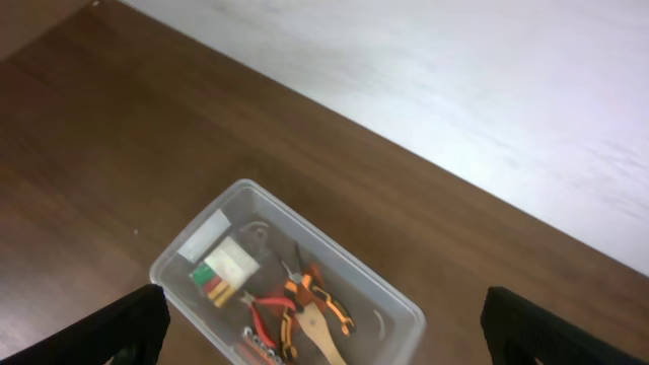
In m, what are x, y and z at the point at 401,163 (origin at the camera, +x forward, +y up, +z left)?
(0.611, 0.032, -0.147)

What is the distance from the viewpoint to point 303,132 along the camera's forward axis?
0.637 m

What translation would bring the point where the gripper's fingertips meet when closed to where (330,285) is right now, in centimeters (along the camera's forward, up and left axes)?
(40.5, -12.4, -1.3)

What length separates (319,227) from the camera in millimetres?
551

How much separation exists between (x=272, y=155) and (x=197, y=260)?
227mm

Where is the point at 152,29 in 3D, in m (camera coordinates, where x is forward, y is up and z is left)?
(0.754, 0.350, 0.390)

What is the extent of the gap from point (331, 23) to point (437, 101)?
0.659 ft

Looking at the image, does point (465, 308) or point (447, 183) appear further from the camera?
point (447, 183)

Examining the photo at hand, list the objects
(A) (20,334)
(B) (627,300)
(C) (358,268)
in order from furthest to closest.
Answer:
(B) (627,300) > (A) (20,334) > (C) (358,268)

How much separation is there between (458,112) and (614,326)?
1.318 ft

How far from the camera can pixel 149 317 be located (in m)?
0.086

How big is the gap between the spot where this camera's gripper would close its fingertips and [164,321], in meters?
0.046

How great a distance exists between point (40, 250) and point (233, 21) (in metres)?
0.513

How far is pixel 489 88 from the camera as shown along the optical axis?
1.430 ft

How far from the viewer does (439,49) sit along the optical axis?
43.3 cm

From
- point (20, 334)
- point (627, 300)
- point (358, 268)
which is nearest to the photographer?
point (358, 268)

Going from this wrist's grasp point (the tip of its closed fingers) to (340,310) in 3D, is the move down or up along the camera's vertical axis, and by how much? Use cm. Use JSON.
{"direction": "down", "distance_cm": 15.4}

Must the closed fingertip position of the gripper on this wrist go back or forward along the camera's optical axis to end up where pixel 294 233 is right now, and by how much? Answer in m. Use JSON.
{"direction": "forward", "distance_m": 0.392}

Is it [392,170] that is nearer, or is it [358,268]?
[358,268]

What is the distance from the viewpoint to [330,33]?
514mm

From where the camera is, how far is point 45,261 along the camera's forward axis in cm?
51.5

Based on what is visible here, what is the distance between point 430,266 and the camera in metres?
0.527

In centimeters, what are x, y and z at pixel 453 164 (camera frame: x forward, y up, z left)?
(58.7, 2.9, -23.6)

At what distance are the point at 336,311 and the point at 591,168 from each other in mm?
404

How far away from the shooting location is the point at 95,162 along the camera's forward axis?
23.44 inches

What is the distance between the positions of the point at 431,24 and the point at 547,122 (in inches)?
7.78

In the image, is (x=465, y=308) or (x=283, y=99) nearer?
(x=465, y=308)
